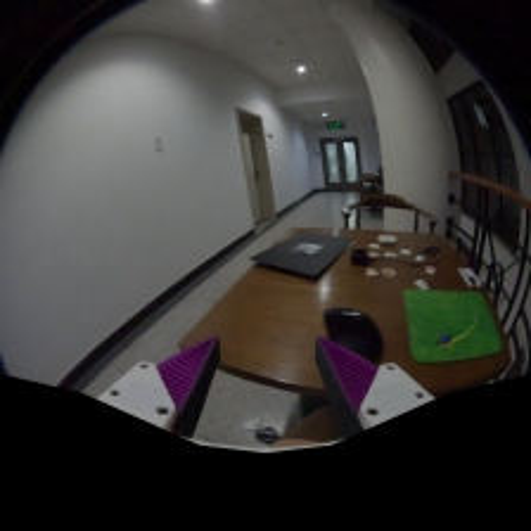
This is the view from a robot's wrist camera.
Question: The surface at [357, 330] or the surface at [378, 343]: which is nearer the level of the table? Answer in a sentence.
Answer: It's the surface at [378, 343].

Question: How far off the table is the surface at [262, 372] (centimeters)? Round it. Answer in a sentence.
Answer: It's 0 cm up.

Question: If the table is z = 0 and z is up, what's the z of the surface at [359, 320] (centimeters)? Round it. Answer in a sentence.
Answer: Its height is 6 cm.

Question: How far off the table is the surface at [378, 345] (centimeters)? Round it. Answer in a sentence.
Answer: It's 2 cm up.

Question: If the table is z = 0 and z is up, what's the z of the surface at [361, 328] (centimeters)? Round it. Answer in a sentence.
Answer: Its height is 5 cm.

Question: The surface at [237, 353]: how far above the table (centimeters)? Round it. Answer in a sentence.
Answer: It's 0 cm up.

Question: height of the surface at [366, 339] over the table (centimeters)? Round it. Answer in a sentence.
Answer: Its height is 3 cm.

